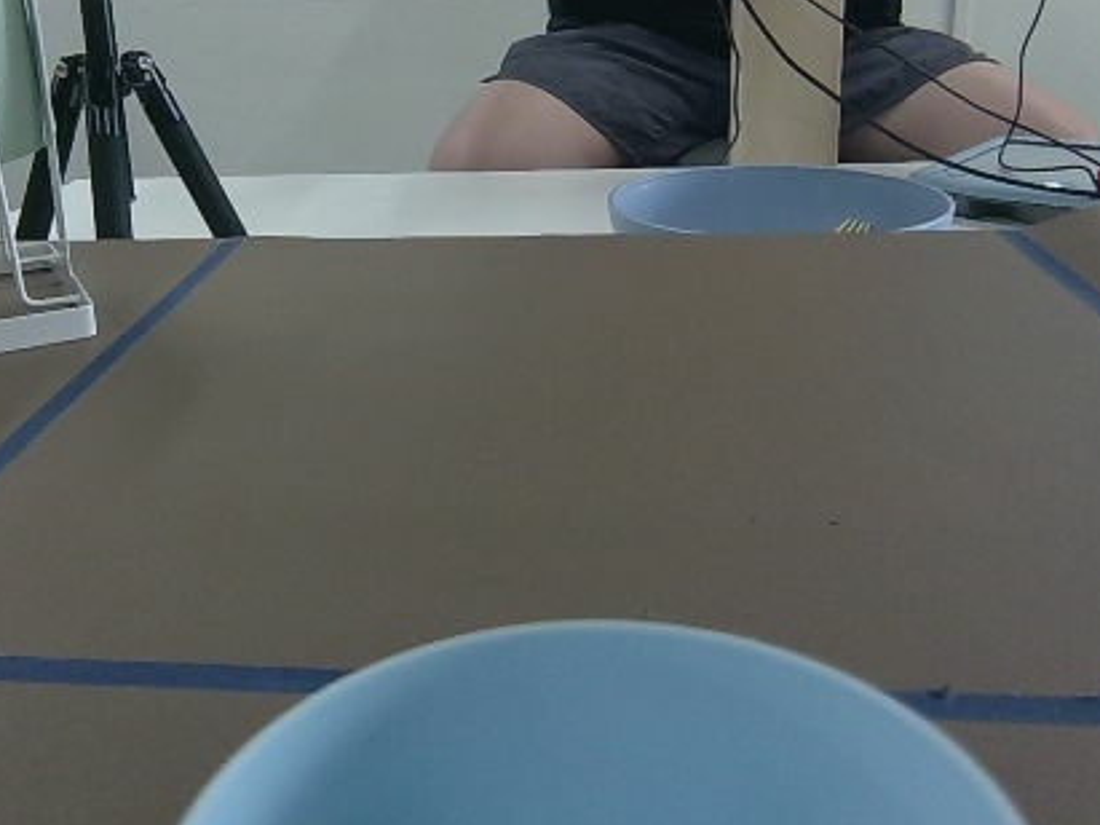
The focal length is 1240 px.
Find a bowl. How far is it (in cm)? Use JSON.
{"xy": [737, 196], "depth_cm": 81.0}
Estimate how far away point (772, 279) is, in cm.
56.3
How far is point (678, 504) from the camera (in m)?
0.359
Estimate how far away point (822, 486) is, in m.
0.366
